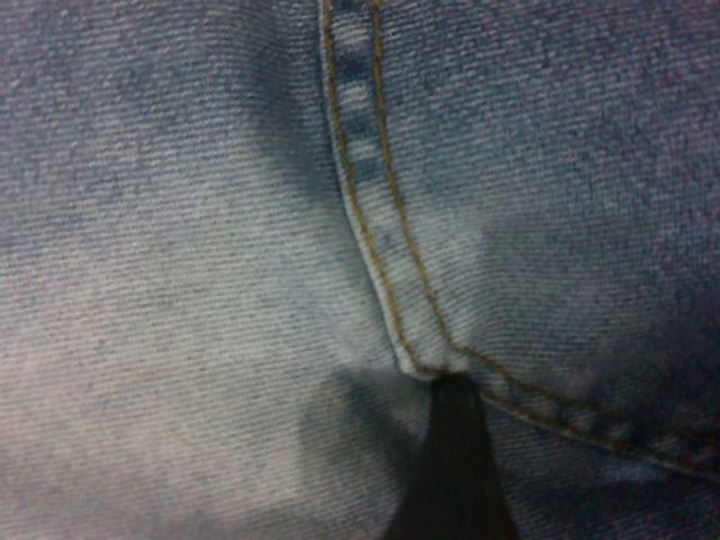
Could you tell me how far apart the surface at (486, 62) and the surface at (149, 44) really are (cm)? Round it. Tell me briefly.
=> That's roughly 6 cm.
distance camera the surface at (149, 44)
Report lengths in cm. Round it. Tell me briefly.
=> Its depth is about 11 cm.
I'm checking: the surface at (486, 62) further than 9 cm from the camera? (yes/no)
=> Yes.
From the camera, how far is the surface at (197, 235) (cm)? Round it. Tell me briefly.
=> Approximately 12 cm.
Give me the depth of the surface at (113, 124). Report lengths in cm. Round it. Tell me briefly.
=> Close to 11 cm.
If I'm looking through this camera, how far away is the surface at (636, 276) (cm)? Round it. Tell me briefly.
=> 12 cm.
